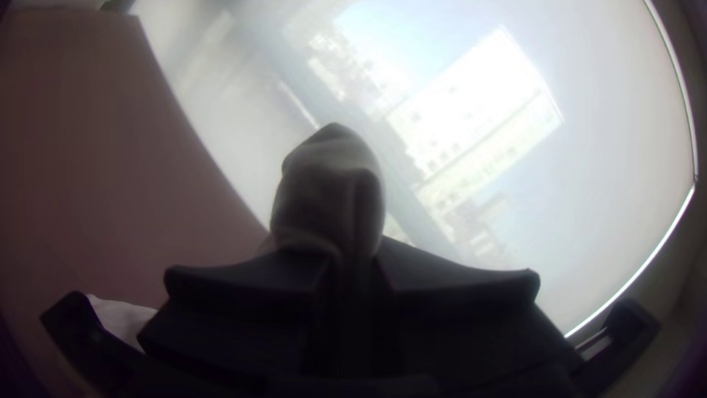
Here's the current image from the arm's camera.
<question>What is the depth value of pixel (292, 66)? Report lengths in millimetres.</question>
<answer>471</answer>
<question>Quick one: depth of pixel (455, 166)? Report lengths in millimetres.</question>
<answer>460</answer>
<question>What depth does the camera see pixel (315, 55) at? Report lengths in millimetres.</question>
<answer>461</answer>
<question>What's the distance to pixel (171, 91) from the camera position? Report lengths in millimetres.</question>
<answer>388</answer>
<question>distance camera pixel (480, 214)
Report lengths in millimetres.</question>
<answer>469</answer>
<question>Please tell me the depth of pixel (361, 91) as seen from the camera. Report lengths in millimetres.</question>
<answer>462</answer>
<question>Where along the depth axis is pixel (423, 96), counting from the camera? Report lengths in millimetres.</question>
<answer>446</answer>
